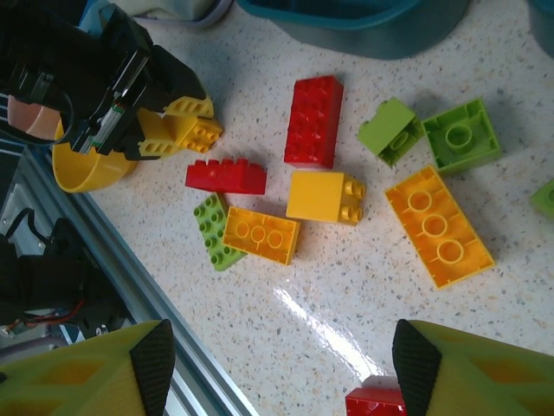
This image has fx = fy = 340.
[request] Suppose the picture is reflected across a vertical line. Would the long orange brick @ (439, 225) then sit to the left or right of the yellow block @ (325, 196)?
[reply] Left
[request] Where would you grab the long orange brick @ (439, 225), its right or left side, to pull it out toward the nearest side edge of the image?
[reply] Right
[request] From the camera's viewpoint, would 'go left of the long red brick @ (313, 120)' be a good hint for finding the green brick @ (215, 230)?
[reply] Yes
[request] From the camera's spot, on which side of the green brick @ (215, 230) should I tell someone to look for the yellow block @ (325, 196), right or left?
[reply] Right
